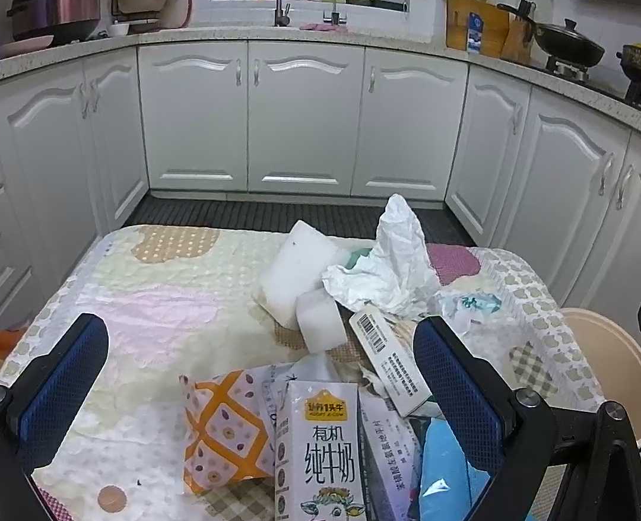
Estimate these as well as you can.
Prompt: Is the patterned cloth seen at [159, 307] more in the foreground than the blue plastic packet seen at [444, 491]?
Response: No.

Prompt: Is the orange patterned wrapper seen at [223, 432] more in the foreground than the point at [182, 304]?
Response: Yes.

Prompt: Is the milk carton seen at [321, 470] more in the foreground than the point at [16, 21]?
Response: Yes.

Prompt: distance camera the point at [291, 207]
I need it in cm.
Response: 158.2 cm.

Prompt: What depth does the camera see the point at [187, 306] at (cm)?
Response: 34.4 cm.

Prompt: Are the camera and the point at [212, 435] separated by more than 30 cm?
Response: No.

